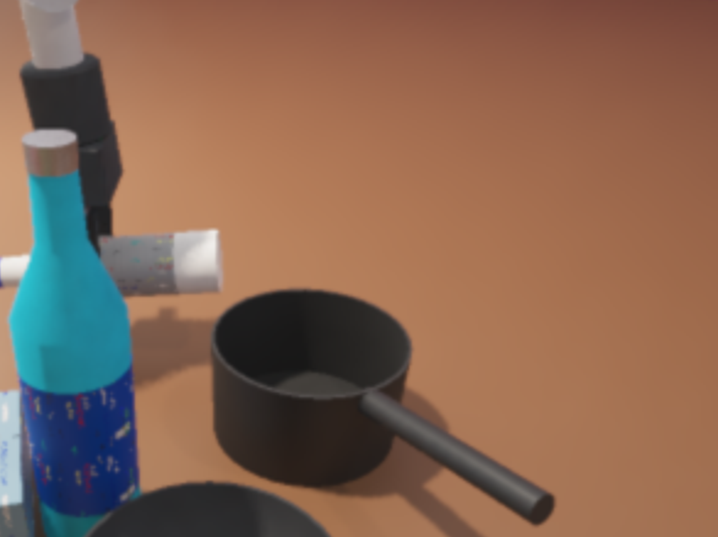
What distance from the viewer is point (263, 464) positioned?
617 mm

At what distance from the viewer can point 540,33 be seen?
2.377 m

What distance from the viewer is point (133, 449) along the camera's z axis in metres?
0.523

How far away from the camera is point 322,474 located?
0.618 m

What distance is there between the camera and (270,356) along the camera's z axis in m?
0.745
